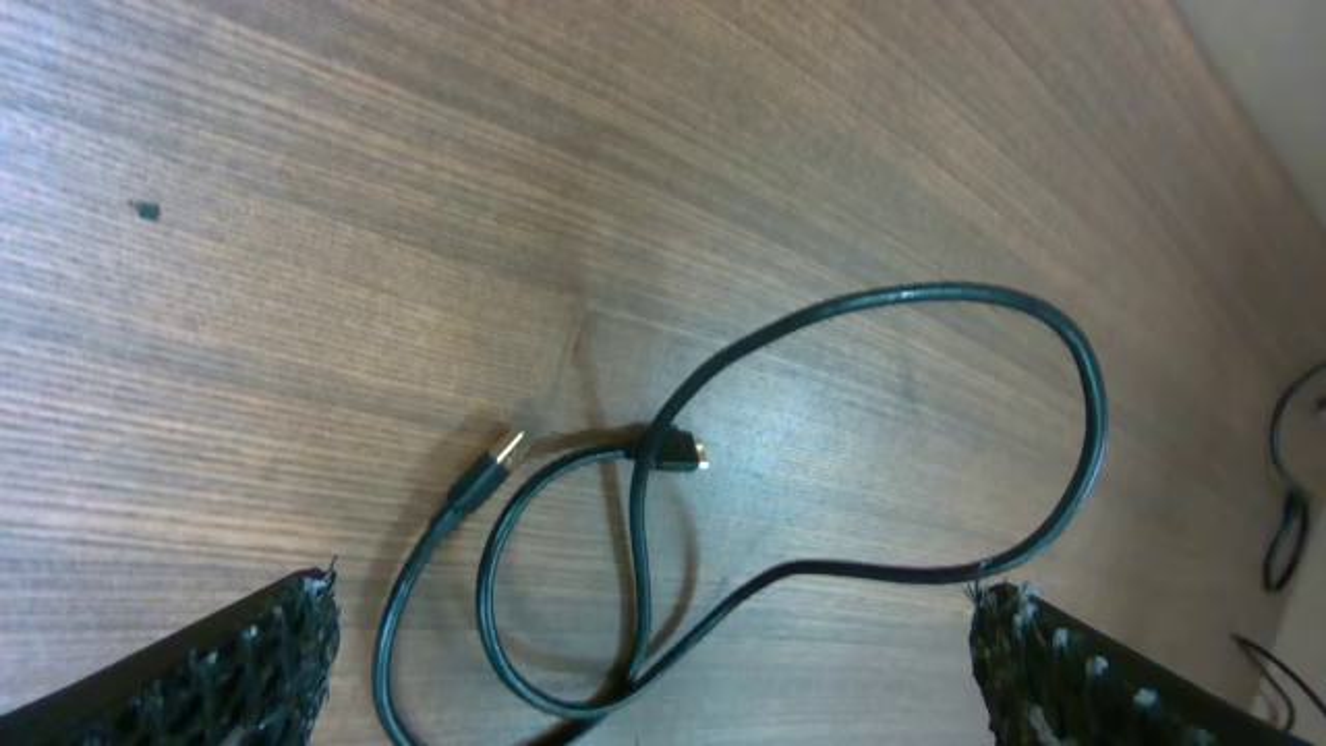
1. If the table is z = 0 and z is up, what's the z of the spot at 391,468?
It's 0.0 centimetres up.
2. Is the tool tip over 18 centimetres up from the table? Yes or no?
No.
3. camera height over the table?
It's 21.0 centimetres up.
